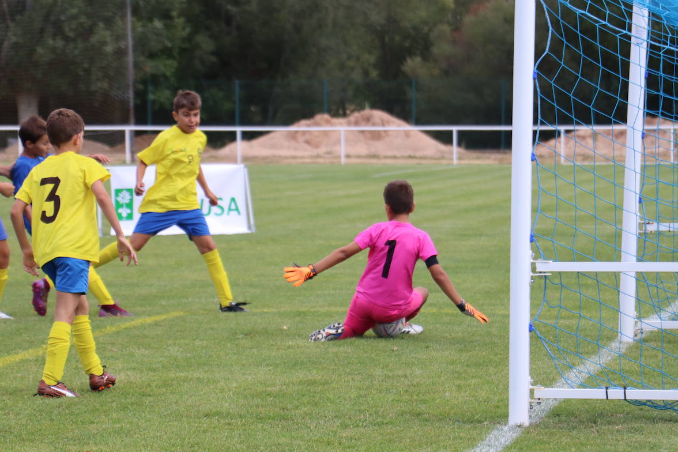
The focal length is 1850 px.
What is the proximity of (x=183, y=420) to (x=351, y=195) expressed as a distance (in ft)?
98.6

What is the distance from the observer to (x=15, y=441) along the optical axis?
339 inches

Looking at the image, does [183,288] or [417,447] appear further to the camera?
[183,288]

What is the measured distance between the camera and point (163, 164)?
52.8 ft

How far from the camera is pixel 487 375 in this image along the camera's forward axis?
10943 mm

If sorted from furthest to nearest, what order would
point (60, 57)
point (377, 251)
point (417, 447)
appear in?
1. point (60, 57)
2. point (377, 251)
3. point (417, 447)

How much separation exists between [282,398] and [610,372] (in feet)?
7.03

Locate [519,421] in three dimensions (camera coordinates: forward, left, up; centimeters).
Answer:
(890, -86, -94)

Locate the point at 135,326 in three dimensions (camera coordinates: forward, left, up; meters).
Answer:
(14.44, 1.59, -0.78)

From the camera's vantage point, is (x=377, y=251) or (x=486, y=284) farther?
(x=486, y=284)

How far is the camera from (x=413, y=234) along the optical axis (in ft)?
41.1

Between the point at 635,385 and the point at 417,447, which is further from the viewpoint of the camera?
the point at 635,385

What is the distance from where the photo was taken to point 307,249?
76.4ft

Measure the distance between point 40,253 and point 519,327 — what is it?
3.00 m

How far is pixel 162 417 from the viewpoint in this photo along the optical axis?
9389 mm

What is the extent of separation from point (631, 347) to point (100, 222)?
17.1 m

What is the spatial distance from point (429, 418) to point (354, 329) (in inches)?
151

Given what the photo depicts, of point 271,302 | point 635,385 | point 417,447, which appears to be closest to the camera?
point 417,447

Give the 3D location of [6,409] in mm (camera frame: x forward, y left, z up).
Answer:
(9740, 1750, -965)

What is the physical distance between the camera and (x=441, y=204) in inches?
1387

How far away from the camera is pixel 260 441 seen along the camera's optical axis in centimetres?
855

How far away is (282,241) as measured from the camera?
25173 millimetres

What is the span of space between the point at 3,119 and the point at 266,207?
35.4m
